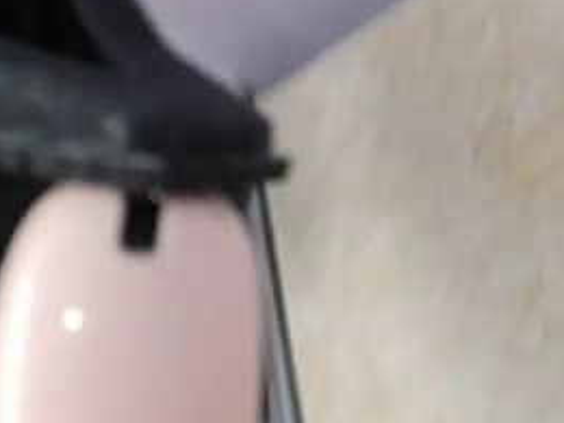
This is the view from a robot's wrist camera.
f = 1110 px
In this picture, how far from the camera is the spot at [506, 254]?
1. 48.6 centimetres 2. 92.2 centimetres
1.

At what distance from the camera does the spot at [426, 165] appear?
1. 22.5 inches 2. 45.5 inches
1.

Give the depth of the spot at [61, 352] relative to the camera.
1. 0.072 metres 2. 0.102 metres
1.

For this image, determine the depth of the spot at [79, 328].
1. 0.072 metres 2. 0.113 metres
1.

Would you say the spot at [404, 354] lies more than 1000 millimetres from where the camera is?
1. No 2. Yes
1.

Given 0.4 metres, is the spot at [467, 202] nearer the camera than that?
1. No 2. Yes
1.

